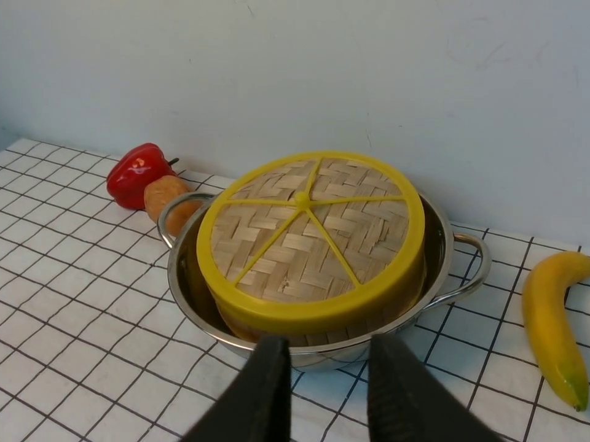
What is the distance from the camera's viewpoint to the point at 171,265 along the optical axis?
0.553 m

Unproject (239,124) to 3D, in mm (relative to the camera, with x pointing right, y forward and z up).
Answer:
(-71, 729, 126)

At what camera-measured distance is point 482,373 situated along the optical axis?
490 mm

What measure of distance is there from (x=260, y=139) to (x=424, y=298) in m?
0.346

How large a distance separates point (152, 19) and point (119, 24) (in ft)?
0.192

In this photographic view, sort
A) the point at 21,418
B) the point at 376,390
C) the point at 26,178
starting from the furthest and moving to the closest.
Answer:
the point at 26,178
the point at 21,418
the point at 376,390

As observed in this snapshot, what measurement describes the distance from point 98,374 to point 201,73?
37.8 cm

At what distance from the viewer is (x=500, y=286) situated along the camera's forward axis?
1.854 feet

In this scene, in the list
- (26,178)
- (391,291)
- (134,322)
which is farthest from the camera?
(26,178)

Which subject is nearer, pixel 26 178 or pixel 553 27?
pixel 553 27

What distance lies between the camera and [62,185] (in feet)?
2.791

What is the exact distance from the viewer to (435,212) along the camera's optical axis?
1.846ft

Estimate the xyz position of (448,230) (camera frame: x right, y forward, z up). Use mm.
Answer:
(149, 537, -9)

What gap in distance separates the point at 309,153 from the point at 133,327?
0.266m

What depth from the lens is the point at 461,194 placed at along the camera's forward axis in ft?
2.081

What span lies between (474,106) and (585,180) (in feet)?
0.436

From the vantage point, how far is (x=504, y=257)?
597mm

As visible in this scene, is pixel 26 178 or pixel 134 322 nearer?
pixel 134 322

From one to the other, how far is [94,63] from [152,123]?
10.9 cm

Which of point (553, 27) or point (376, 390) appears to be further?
point (553, 27)

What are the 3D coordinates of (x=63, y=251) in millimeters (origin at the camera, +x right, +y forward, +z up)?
(-294, 719, -39)

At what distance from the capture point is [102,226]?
74.9 centimetres

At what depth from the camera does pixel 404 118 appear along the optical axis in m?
0.611
